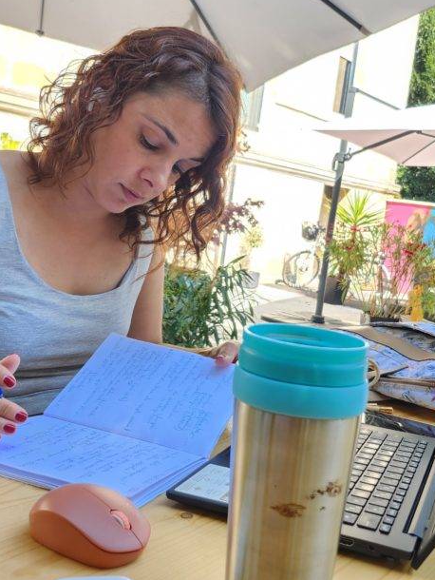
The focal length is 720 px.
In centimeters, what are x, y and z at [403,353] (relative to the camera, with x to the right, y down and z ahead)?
(43, 15, 165)

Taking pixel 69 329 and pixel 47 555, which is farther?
pixel 69 329

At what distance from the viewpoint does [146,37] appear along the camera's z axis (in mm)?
1713

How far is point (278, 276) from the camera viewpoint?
1237 cm

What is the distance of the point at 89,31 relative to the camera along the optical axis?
135 inches

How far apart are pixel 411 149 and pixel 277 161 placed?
14.9ft

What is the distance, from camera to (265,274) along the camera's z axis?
481 inches

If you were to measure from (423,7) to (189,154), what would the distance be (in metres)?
1.30

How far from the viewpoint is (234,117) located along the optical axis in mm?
1715

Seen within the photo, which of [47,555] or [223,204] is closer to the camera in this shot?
[47,555]

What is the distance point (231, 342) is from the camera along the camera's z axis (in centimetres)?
143

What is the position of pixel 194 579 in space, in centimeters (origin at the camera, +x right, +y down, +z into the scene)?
(-2, 28, 72)

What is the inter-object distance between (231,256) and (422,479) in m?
10.2

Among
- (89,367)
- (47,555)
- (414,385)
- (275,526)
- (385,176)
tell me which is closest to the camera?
(275,526)

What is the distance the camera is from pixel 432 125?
19.1 feet

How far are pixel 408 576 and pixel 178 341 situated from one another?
3642mm

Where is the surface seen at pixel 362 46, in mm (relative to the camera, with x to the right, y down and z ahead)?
(2767, -4663, 13420)

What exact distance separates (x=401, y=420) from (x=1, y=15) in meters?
2.91

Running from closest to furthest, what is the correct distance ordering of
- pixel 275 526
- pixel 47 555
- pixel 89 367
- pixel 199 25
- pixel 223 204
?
pixel 275 526 < pixel 47 555 < pixel 89 367 < pixel 223 204 < pixel 199 25

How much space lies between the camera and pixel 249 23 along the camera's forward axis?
9.69ft

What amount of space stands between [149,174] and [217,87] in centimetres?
27

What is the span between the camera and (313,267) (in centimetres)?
1210

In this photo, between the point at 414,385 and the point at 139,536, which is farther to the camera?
the point at 414,385
